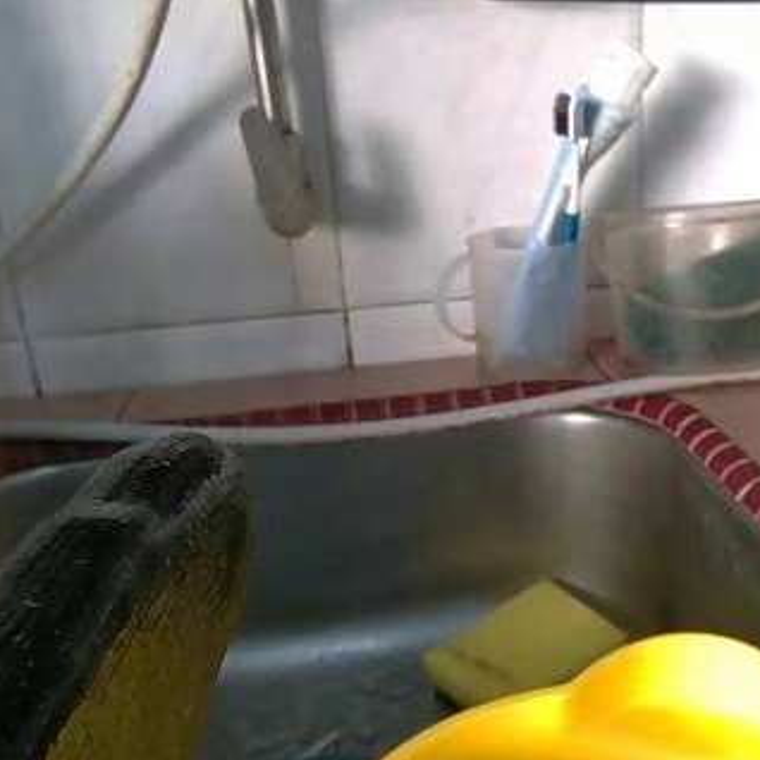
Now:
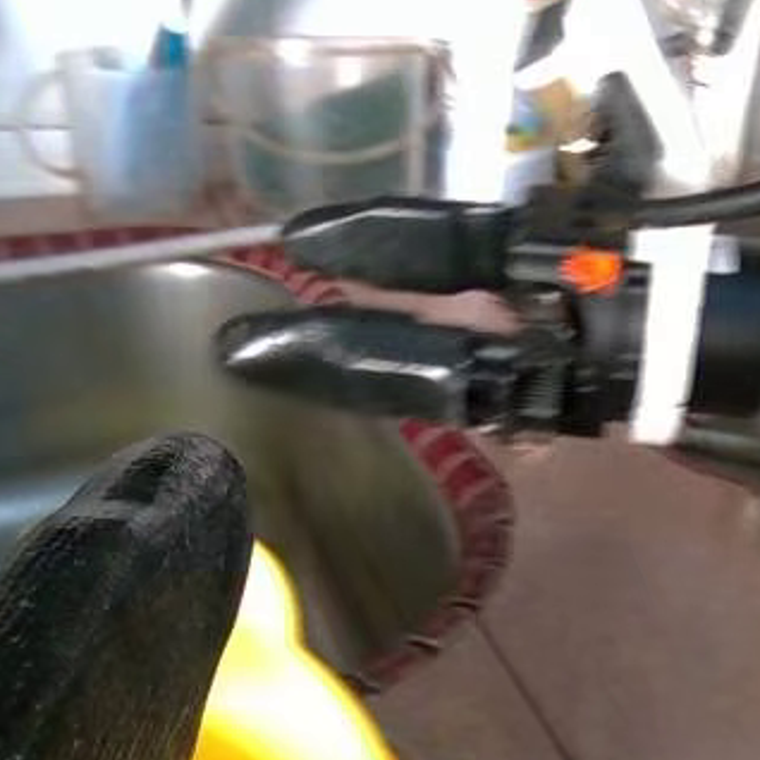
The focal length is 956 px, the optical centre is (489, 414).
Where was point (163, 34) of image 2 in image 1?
[560, 216]
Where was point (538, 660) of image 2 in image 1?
out of view
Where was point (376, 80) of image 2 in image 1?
[752, 240]
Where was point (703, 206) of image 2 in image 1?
moved
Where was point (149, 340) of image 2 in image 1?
[539, 483]
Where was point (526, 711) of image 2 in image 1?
out of view
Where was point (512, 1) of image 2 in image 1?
out of view
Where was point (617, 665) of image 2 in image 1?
out of view
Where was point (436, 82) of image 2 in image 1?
out of view
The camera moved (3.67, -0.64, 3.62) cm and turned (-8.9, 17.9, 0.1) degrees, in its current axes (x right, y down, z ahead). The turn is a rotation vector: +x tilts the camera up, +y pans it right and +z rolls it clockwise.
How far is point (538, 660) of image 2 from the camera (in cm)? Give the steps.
In image 1: out of view, so can't triangulate
Depth by eye ≈ 26.1 cm
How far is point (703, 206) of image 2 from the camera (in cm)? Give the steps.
In image 1: it moved, so can't triangulate
Depth by eye ≈ 20.5 cm
